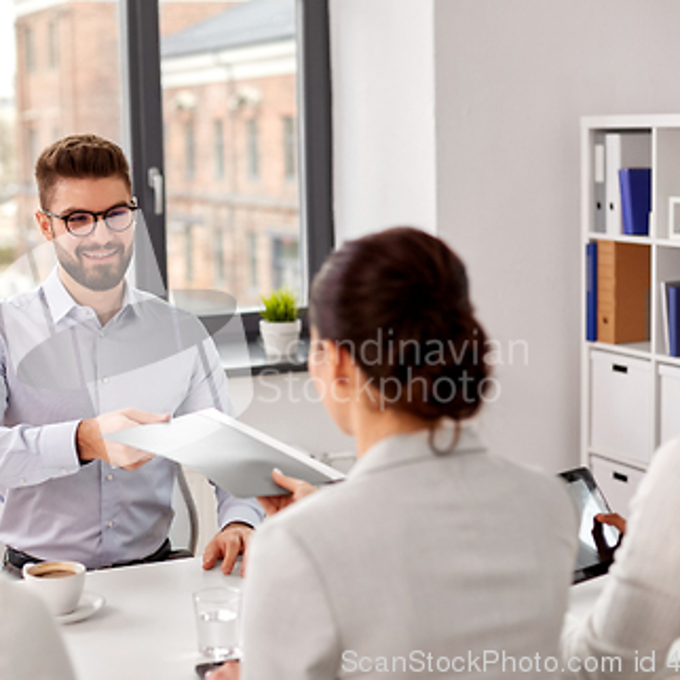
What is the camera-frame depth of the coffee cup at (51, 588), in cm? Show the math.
Edges: (22, 578), (85, 578)
Physical size across the line of sight ≈ 9.4 cm
Size in the image = 85 - 22 = 63 px
Focal length ≈ 1080 px
Distance from the camera = focal length · physical size / size in the image = 1080 · 9.4 / 63 = 161.1 cm
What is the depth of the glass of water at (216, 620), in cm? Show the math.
Edges: (216, 587), (216, 662)
Physical size across the line of sight ≈ 10.4 cm
Size in the image = 662 - 587 = 75 px
Distance from the camera = focal length · physical size / size in the image = 1080 · 10.4 / 75 = 149.8 cm
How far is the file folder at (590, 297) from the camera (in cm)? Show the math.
Edges: (591, 241), (590, 341)
Physical size across the line of sight ≈ 30.5 cm
Size in the image = √((591 - 590)² + (341 - 241)²) = 100 px
Distance from the camera = focal length · physical size / size in the image = 1080 · 30.5 / 100 = 329.4 cm
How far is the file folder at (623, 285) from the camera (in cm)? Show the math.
Edges: (622, 242), (622, 343)
Physical size across the line of sight ≈ 30.4 cm
Size in the image = 343 - 242 = 101 px
Distance from the camera = focal length · physical size / size in the image = 1080 · 30.4 / 101 = 325.1 cm
